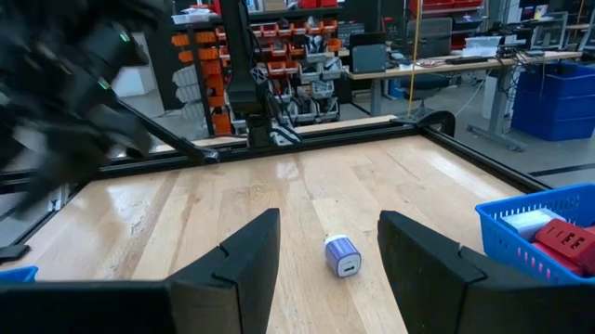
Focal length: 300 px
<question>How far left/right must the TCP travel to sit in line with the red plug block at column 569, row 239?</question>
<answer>Right: 22.8cm.</answer>
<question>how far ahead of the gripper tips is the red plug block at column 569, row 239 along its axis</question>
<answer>12.9cm.</answer>
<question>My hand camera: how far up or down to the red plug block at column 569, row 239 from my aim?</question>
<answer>Down: 9.6cm.</answer>
